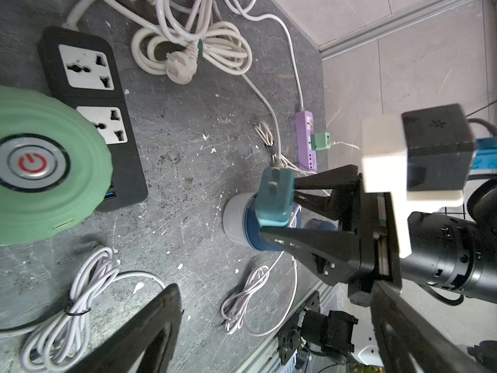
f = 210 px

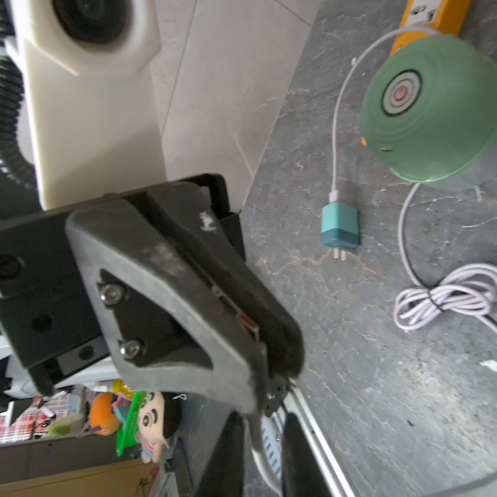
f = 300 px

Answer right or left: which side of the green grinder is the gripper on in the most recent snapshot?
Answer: left
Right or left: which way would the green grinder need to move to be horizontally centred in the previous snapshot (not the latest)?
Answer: right
